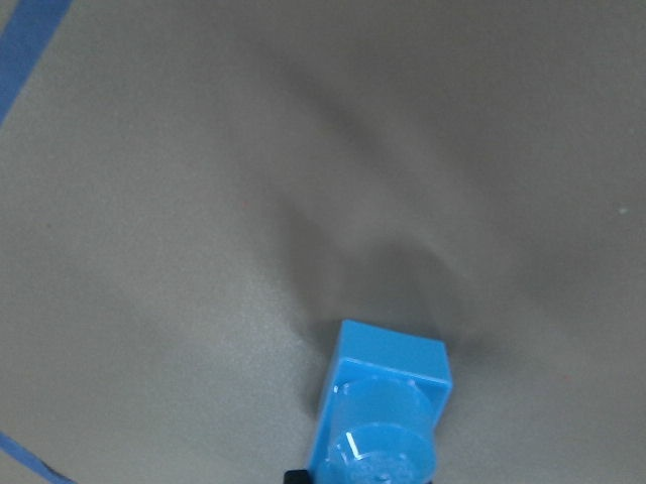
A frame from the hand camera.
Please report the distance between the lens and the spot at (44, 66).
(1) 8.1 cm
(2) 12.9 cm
2

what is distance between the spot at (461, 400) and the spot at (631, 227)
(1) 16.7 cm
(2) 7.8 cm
2

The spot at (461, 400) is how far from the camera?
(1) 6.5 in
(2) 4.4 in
1

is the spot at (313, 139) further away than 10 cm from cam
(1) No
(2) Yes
2

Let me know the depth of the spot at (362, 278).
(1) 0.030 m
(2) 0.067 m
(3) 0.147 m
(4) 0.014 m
3

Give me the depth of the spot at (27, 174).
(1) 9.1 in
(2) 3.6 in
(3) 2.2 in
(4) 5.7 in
4

